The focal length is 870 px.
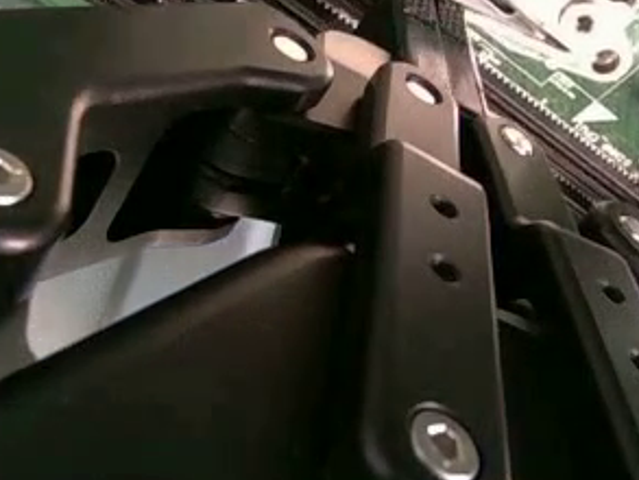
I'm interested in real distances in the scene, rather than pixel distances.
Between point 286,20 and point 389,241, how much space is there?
4.7cm

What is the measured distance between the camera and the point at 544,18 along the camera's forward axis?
0.508 ft

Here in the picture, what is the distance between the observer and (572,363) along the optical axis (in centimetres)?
9.3

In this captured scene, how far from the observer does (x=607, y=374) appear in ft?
0.29

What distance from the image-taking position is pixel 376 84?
12.3cm

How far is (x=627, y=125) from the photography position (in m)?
0.18

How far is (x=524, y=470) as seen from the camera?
0.08 metres

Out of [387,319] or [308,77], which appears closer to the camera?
[387,319]

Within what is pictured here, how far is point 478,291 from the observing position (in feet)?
0.29

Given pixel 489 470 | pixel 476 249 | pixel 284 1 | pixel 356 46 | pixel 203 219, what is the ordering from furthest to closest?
pixel 284 1 > pixel 356 46 > pixel 203 219 > pixel 476 249 > pixel 489 470

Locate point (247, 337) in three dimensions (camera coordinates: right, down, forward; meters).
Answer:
(-0.006, 0.009, 0.080)

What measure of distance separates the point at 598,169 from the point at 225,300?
12.2 centimetres

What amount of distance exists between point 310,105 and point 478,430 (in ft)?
0.20

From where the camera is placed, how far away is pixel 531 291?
0.351 feet

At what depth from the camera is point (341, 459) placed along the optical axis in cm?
6.9

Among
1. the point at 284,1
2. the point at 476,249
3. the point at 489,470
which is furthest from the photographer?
the point at 284,1

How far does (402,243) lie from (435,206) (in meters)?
0.01

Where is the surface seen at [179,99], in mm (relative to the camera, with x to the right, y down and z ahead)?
(-16, -16, 100)

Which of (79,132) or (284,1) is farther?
(284,1)

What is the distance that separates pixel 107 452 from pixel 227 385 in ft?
0.04

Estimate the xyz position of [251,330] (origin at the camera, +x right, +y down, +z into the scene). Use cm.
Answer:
(-0.6, 0.8, 8.1)

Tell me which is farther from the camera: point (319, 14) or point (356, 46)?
point (319, 14)

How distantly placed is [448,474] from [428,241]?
0.03 metres
